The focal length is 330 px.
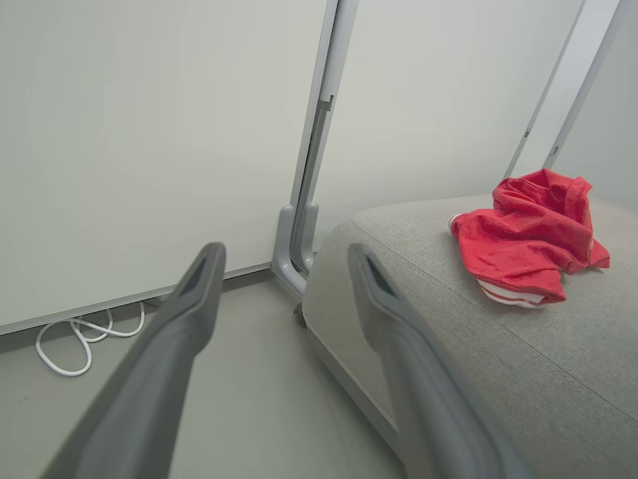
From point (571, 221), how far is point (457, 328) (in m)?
0.183

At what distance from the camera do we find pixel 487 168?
134.1 centimetres

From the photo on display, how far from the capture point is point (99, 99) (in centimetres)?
44.7

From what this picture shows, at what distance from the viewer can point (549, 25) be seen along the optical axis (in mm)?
1094

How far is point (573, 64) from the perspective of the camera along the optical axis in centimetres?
117.9

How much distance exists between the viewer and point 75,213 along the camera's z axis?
500 mm

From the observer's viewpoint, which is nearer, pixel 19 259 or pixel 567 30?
pixel 19 259

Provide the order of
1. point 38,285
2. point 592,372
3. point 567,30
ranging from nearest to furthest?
point 592,372
point 38,285
point 567,30

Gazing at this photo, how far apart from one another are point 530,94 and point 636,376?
49.50 inches

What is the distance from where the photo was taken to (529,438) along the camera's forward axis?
1.071ft

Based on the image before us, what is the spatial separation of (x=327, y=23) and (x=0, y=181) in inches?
24.27

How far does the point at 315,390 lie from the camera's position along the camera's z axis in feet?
2.079

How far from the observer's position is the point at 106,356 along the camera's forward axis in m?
0.594

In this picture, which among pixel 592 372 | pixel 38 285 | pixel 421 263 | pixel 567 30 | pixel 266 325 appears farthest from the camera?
pixel 567 30

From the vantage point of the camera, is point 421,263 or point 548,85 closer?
point 421,263

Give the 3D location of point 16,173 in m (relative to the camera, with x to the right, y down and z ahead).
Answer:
(-0.434, -0.094, 0.425)

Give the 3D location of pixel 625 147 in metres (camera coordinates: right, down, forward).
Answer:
(1.046, -0.315, 1.124)

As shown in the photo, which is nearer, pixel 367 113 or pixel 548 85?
pixel 367 113

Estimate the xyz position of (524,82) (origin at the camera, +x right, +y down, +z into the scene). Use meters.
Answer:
(0.735, -0.561, 1.171)

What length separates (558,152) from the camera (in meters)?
1.302

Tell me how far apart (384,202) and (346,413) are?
24.64 inches

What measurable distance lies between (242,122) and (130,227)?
0.287 meters

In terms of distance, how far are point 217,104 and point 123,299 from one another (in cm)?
42.8
